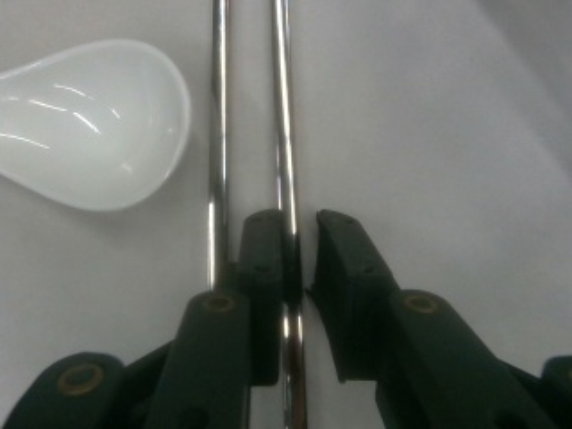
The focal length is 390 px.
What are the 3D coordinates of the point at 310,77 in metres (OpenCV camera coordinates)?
(0.007, -0.039, 0.112)

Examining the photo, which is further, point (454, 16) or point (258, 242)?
point (454, 16)

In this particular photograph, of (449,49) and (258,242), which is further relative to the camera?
(449,49)

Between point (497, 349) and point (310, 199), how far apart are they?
0.07m

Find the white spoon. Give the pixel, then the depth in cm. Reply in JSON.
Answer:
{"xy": [77, 120], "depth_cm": 9.6}

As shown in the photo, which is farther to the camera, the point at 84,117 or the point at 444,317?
the point at 84,117

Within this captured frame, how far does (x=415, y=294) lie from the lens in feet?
0.22

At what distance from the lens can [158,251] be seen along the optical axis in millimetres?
110

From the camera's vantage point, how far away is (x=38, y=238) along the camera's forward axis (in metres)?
0.11

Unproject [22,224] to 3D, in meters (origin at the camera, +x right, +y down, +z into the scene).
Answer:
(-0.077, 0.003, 0.108)

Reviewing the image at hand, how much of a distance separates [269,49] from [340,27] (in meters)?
0.02

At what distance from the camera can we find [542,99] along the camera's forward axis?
0.12m

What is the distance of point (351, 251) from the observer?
77mm

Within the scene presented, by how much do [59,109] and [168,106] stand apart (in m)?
0.03

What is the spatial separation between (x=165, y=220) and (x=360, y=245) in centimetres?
5.9

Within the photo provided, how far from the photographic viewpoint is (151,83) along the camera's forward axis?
3.55 inches

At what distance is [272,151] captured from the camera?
111 mm

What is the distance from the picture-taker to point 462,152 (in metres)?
0.11
